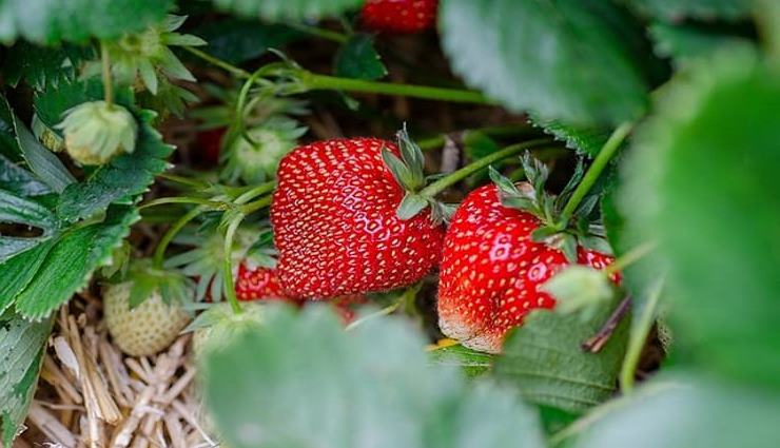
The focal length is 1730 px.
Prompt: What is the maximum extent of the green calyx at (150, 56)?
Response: 1.1 inches.

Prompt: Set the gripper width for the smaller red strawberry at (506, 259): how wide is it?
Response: 1.5 inches.

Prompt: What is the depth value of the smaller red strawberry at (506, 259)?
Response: 14.7 inches.

